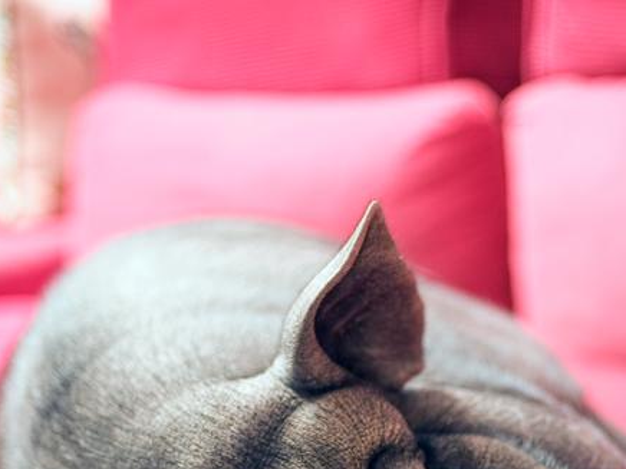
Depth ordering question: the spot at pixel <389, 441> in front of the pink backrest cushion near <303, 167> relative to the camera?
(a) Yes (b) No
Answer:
(a) Yes
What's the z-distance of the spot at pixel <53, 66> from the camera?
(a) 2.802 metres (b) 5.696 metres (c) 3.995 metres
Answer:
(a) 2.802 metres
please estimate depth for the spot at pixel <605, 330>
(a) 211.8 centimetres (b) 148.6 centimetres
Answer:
(a) 211.8 centimetres
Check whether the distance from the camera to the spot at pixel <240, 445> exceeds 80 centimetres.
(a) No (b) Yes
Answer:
(b) Yes
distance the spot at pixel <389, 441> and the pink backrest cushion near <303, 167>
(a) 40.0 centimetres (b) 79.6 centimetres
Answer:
(b) 79.6 centimetres
